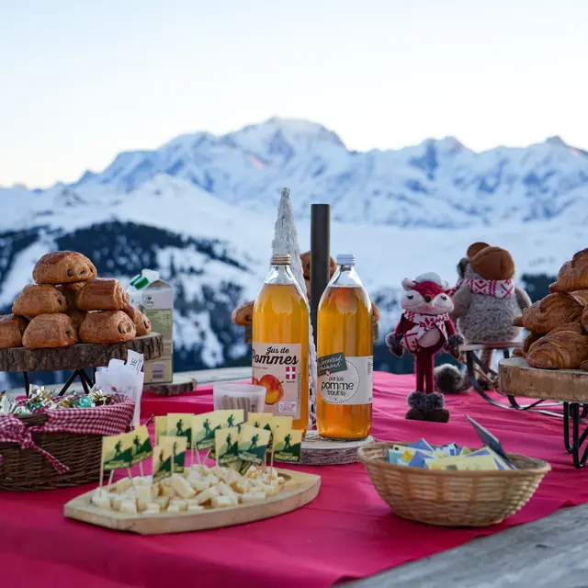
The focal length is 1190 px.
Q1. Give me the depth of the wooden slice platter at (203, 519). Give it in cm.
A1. Approximately 157.0cm.

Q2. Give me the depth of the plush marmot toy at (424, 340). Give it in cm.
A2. Approximately 265.3cm.

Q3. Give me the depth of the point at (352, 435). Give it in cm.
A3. Approximately 194.8cm.

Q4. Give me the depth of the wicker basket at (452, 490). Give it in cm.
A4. Approximately 156.6cm.

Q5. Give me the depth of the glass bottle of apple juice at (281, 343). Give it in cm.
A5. Approximately 186.9cm.

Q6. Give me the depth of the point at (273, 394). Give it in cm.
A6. Approximately 186.7cm.

